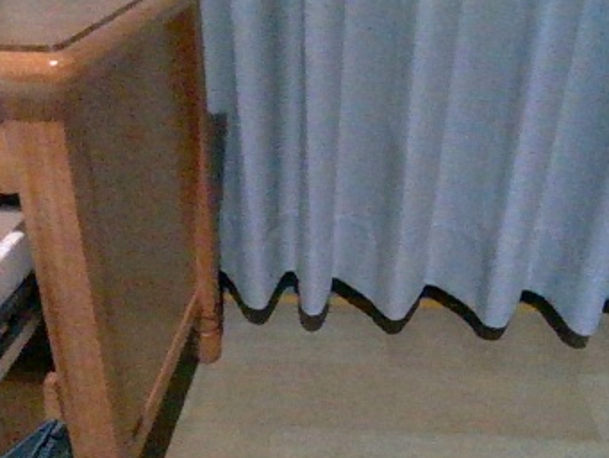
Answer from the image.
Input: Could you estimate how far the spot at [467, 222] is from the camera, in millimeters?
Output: Roughly 994 mm.
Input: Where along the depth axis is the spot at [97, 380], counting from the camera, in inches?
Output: Somewhere near 20.2 in.
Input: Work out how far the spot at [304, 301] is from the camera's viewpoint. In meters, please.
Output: I'd estimate 1.038 m.
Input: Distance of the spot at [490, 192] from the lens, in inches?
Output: 37.9 in from the camera.
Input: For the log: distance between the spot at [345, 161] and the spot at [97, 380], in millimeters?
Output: They're about 524 mm apart.
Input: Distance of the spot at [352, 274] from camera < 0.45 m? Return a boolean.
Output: false
